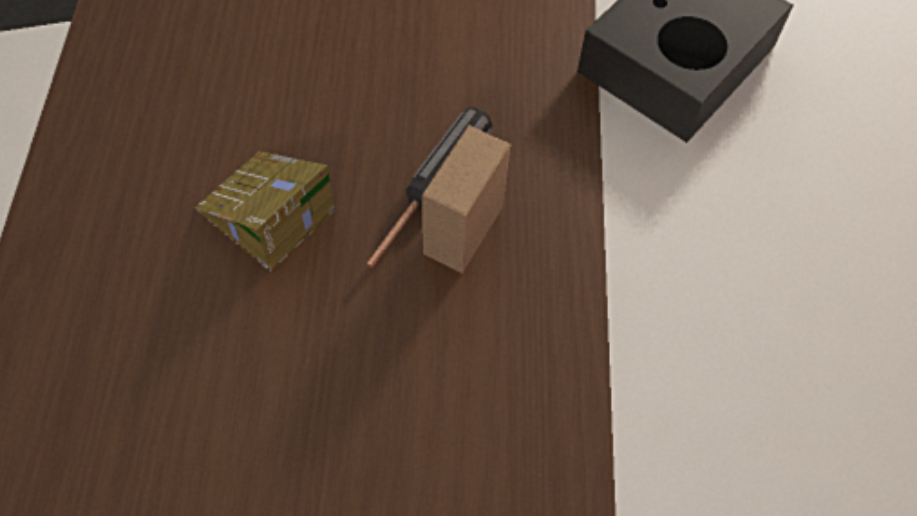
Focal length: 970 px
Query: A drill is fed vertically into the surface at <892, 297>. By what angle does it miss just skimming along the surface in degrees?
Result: 90
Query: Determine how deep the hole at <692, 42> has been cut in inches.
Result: 1.1
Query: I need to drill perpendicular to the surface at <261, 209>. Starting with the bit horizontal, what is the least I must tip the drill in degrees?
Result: 54
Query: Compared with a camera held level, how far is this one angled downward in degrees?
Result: 62
